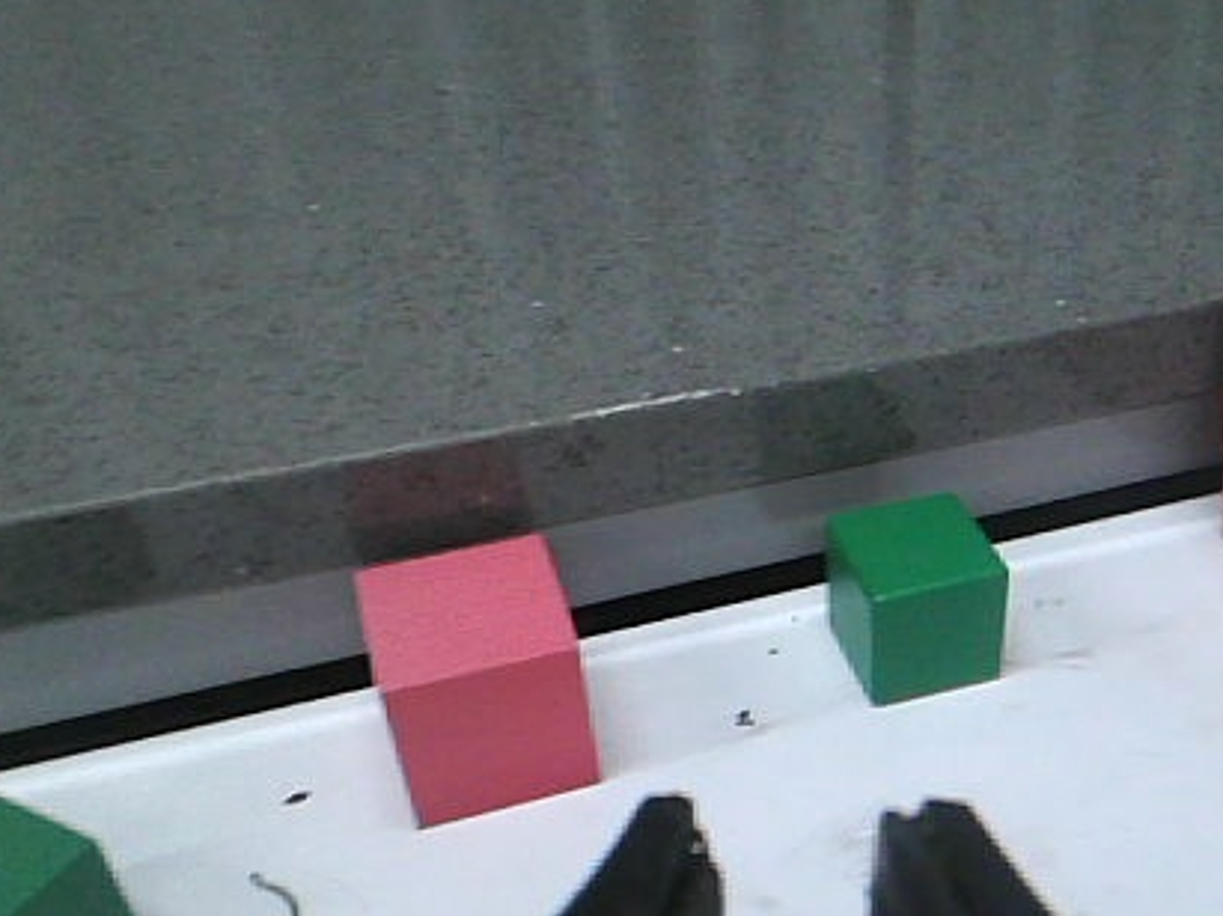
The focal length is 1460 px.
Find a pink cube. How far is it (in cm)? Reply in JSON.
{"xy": [468, 626], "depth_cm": 44.3}
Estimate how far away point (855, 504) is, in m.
0.54
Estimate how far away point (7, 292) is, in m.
0.54
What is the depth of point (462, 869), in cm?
44.7
